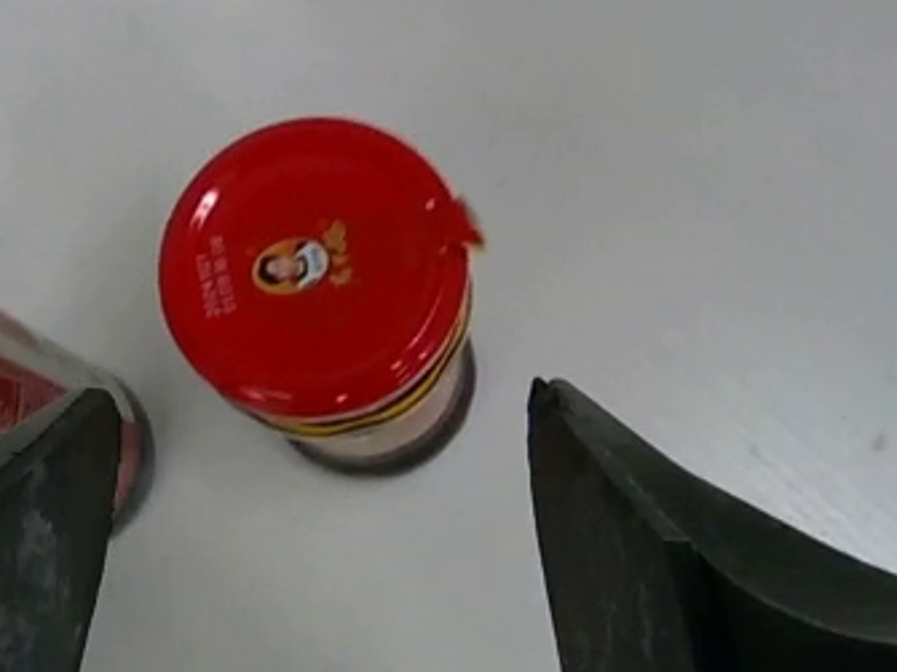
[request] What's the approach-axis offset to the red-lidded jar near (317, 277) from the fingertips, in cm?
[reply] That'd be 6 cm.
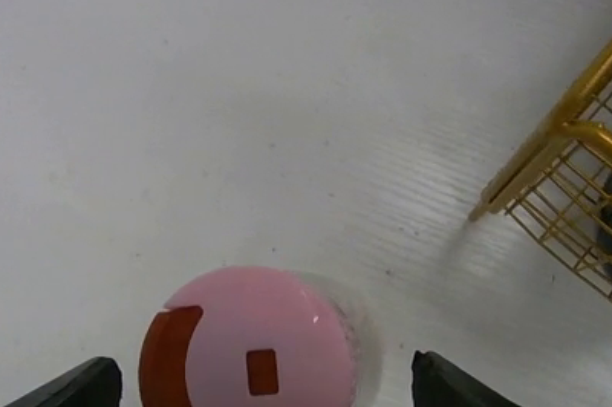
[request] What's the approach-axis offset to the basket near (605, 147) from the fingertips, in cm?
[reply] That'd be 1 cm.
